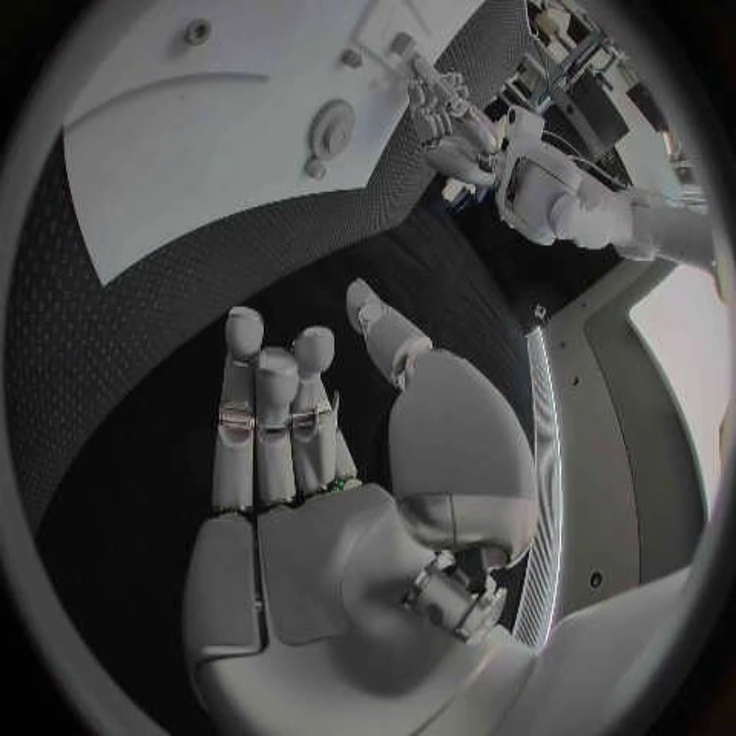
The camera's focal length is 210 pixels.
Point (350,400) or point (522,301), which one's closer?
Answer: Point (350,400).
farther from camera: point (506,384) or point (453,344)?
Answer: Point (506,384).
Estimate the camera's range to point (439,198).
Answer: Approx. 160 cm.
Give the depth of point (538,451) relative to the camera.
Answer: Approx. 126 cm.
